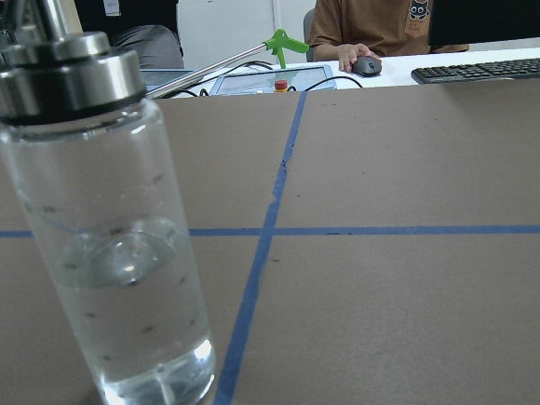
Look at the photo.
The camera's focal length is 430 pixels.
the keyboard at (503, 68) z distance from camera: 99.4 centimetres
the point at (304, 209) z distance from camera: 37.3 centimetres
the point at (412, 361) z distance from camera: 22.7 centimetres
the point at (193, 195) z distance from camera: 41.3 centimetres
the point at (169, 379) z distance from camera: 19.6 centimetres
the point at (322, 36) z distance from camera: 149.2 centimetres
